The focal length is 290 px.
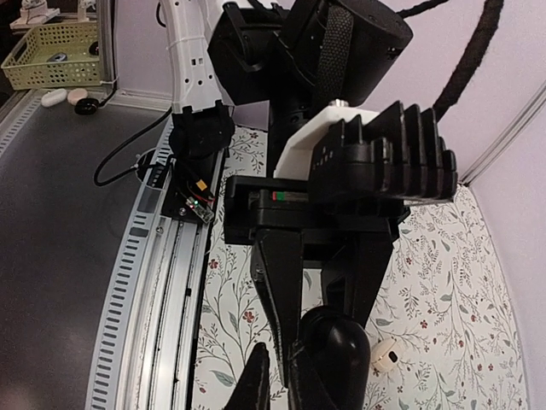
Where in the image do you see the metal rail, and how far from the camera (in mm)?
(162, 282), 376 mm

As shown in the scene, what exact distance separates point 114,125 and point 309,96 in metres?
0.49

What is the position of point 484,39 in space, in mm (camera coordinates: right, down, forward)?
(67, -52, 66)

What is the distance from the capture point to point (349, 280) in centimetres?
13.6

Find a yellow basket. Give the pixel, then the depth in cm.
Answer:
[51,43], 58.2 cm

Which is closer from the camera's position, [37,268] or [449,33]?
[37,268]

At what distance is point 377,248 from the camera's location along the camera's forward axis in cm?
13.6

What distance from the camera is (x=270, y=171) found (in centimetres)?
17.3

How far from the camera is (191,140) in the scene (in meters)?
0.37

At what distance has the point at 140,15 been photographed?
0.45 metres

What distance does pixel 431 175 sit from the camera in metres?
0.06

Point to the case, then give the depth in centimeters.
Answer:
(341,350), 10.9 centimeters

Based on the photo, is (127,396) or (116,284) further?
(116,284)

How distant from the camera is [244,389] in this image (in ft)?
0.21

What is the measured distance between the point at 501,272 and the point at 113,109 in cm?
99.8

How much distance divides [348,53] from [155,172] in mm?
426

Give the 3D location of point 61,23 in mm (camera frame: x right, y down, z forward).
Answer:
(-593, -502, 552)

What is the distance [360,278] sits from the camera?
0.13 m

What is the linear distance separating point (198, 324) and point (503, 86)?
2.719 feet

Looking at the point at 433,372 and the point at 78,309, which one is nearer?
the point at 78,309
